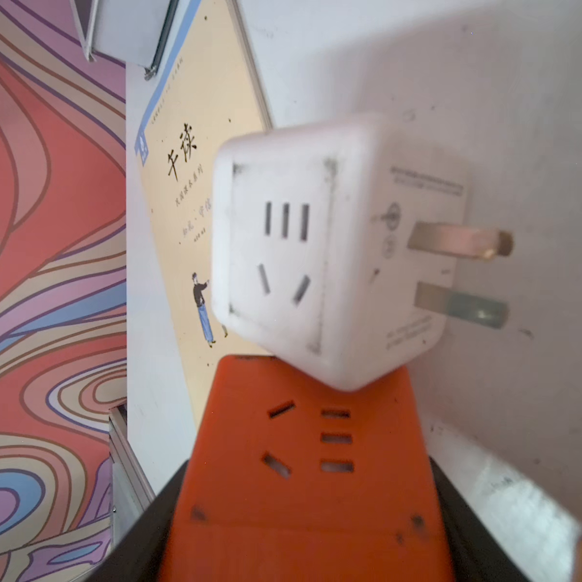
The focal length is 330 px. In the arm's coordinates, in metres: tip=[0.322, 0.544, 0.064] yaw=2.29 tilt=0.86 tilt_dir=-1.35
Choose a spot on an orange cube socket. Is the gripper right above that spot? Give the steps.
Orange cube socket: pixel (309, 452)
Going straight down, the gripper lands at: (393, 421)
Error right in the picture ≈ 0.015 m, after correcting for the viewing angle (in raw pixels, the point is left of the landing spot)
Error up in the picture ≈ 0.019 m, after correcting for the viewing angle (in raw pixels, the point is below the landing spot)
Picture right, in the arm's axes = (cos(yaw), sin(yaw)) = (cos(2.29), sin(2.29)) = (-0.659, 0.752)
Picture up, in the arm's axes = (-sin(yaw), cos(yaw)) = (-0.752, -0.659)
Move = error right × picture right + error up × picture up = 0.015 × (-0.659, 0.752) + 0.019 × (-0.752, -0.659) = (-0.024, -0.001) m
Target = tip + move = (0.322, 0.544) + (-0.024, -0.001) = (0.298, 0.543) m
Distance to move = √((-0.024)² + (-0.001)²) = 0.024 m
Lined up (within 0.02 m)? 0.024 ≥ 0.02, so no
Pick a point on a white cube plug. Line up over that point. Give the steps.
White cube plug: pixel (309, 252)
Going straight down, the gripper lands at: (393, 421)
Error right in the picture ≈ 0.009 m, after correcting for the viewing angle (in raw pixels, the point is left of the landing spot)
Error up in the picture ≈ 0.061 m
Picture right, in the arm's axes = (cos(yaw), sin(yaw)) = (cos(2.29), sin(2.29)) = (-0.659, 0.752)
Picture up, in the arm's axes = (-sin(yaw), cos(yaw)) = (-0.752, -0.659)
Move = error right × picture right + error up × picture up = 0.009 × (-0.659, 0.752) + 0.061 × (-0.752, -0.659) = (-0.052, -0.033) m
Target = tip + move = (0.322, 0.544) + (-0.052, -0.033) = (0.270, 0.511) m
Distance to move = √((-0.052)² + (-0.033)²) = 0.062 m
Lined up to begin with (within 0.02 m)? 0.062 ≥ 0.02, so no
